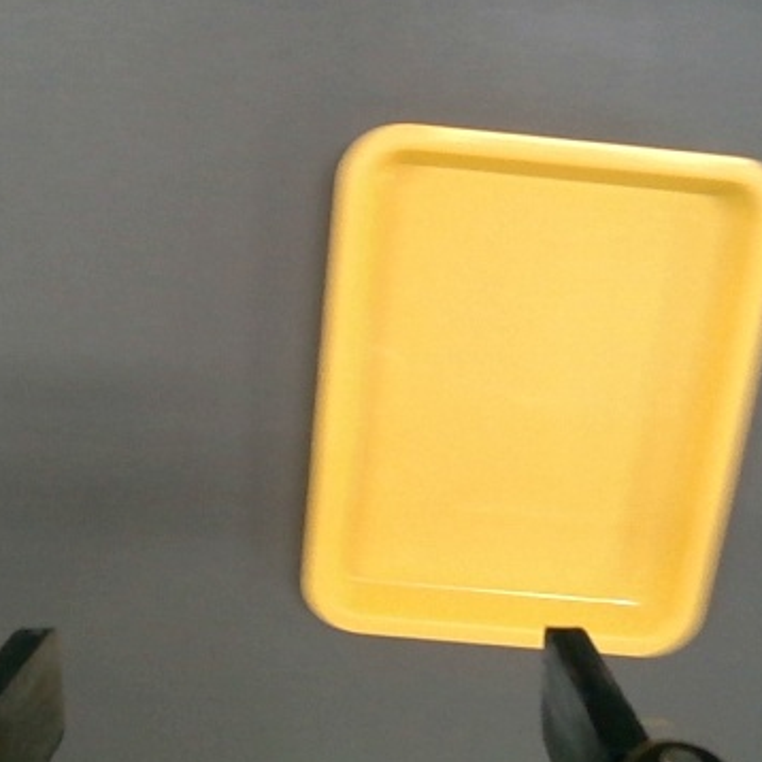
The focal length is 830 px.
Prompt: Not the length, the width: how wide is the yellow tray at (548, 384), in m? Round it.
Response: 0.27 metres

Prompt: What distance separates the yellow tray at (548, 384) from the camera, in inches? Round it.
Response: 21 inches

